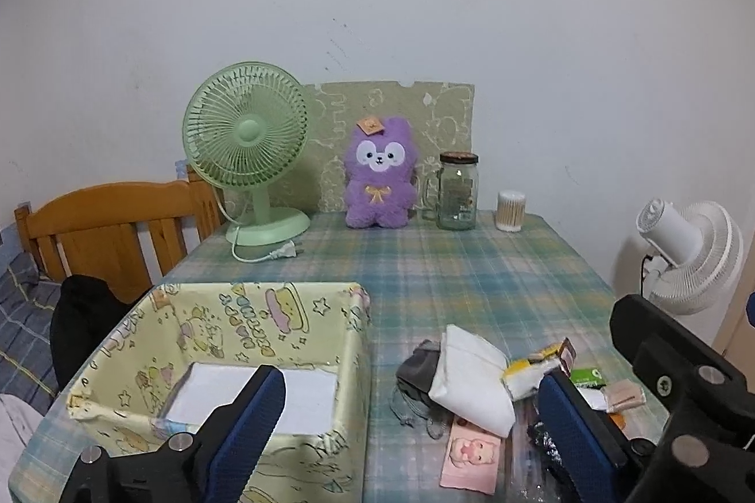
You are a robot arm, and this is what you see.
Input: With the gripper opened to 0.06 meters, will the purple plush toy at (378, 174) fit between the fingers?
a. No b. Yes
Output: a
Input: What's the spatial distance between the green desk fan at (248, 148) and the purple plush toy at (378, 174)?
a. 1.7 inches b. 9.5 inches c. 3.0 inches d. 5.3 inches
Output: b
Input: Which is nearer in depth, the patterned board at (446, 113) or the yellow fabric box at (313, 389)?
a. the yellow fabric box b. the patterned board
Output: a
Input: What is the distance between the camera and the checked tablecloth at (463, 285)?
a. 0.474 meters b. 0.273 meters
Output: a
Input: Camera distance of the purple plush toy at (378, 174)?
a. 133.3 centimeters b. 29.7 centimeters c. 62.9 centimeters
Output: c
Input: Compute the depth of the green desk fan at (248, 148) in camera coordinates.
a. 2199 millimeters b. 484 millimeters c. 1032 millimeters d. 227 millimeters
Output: b
